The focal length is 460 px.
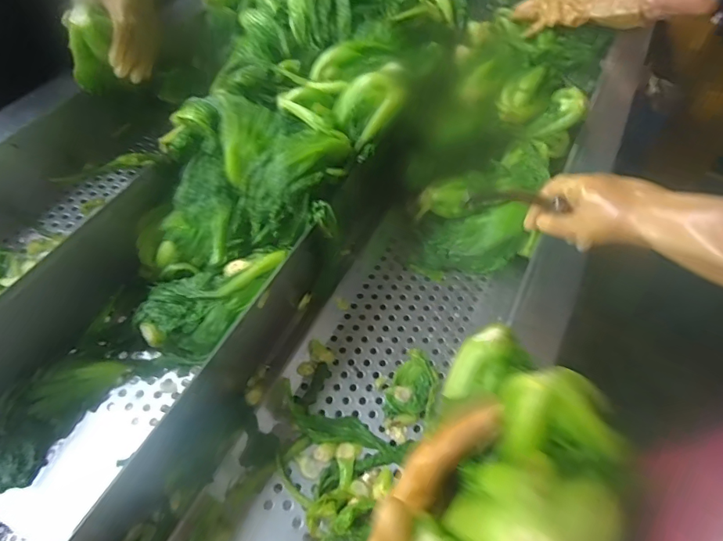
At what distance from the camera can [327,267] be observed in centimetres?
68.9

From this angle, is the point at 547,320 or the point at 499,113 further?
the point at 499,113

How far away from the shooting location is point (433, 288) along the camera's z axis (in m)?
0.702

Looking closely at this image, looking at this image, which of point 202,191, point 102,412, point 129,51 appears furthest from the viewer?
point 129,51

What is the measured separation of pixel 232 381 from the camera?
1.932ft

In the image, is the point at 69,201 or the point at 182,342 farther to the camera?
the point at 69,201

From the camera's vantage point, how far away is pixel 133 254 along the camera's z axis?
2.166ft

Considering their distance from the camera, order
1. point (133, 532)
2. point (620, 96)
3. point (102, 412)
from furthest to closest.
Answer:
point (620, 96), point (102, 412), point (133, 532)

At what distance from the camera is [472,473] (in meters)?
0.242

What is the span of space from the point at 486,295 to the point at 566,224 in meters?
0.232

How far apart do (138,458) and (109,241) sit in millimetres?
304

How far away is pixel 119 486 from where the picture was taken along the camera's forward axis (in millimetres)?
477

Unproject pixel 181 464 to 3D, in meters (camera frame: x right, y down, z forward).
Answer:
(-0.200, 0.216, 0.505)

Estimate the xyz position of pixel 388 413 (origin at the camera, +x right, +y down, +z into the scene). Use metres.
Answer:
(0.034, 0.179, 0.570)

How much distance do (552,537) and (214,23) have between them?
1.029 metres

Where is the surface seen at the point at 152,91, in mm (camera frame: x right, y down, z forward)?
(-419, -358, 912)

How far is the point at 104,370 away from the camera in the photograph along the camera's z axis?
1.965 feet

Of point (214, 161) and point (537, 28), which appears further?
point (537, 28)

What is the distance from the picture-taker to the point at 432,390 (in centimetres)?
57.9

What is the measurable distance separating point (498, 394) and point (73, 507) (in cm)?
52.1

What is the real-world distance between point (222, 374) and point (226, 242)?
0.177 m

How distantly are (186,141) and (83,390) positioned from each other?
0.363m

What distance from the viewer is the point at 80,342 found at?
2.035ft
